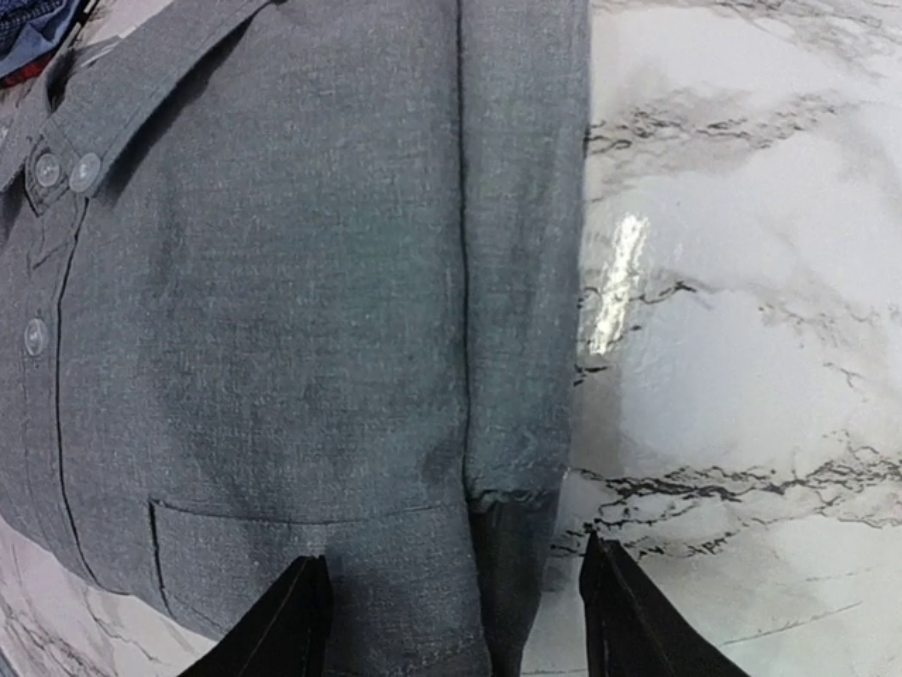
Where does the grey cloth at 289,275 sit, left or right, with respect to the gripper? Left, as far as I can tell.
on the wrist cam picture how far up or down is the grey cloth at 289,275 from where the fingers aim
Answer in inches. Just 2.0 inches up.
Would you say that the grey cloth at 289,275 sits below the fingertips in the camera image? No.
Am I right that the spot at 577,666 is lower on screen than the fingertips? Yes.
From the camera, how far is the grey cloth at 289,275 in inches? It's 4.4 inches away.
